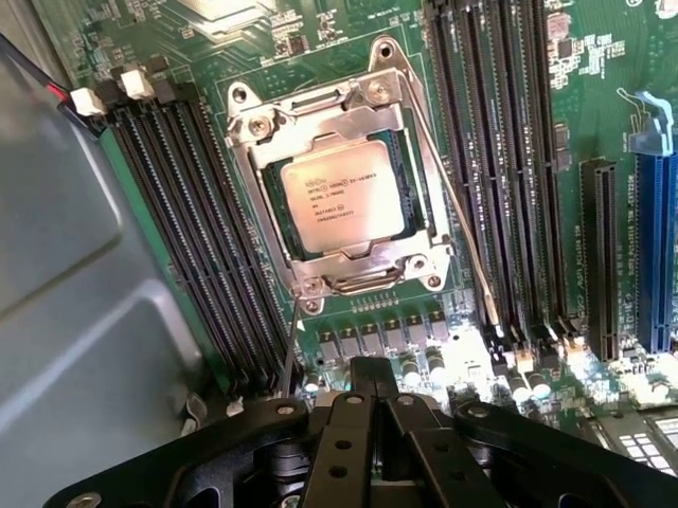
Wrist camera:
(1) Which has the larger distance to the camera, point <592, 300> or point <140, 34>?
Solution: point <592, 300>
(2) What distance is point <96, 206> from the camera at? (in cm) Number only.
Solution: 16.3
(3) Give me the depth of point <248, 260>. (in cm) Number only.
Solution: 18.1
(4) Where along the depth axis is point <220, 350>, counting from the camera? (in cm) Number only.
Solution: 20.3
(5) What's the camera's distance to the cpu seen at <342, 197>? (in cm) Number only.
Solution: 16.2
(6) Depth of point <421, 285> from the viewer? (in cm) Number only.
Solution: 18.4
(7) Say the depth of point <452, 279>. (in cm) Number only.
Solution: 18.2
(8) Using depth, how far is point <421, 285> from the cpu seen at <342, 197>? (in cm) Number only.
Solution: 5.4
